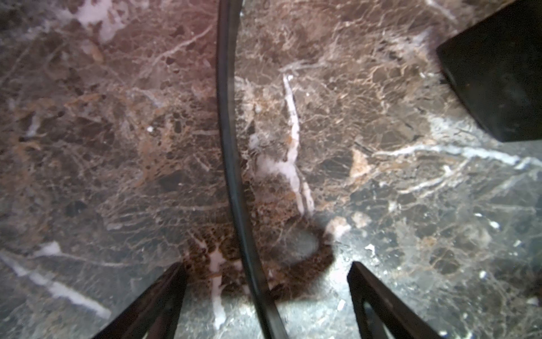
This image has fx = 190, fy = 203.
The sideways correction needed to align the end effector with the belt at (229, 117) is 18mm left.
Depth-wise, along the approach, the belt at (229, 117) lies in front of the fingers by 30mm.
